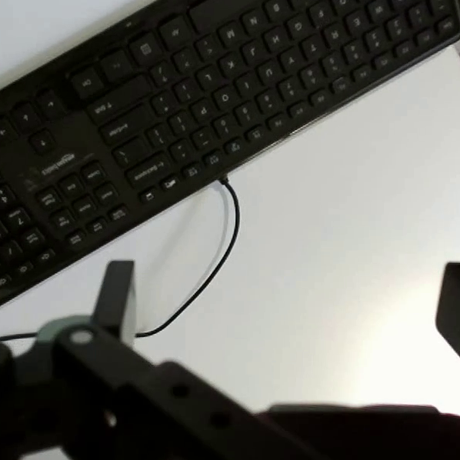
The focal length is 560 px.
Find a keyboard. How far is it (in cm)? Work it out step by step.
Position in the image: (61, 161)
Edges: (122, 21), (214, 180)
Span in pixels = √((214 − 122)² + (180 − 21)²) = 184 px
Physical span ≈ 13.5 cm
Distance from the camera = focal length × physical span ÷ span in pixels = 560 × 13.5 ÷ 184 = 41.1 cm
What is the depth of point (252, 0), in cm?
39.9
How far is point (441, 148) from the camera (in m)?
0.51
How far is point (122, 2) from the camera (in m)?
0.39
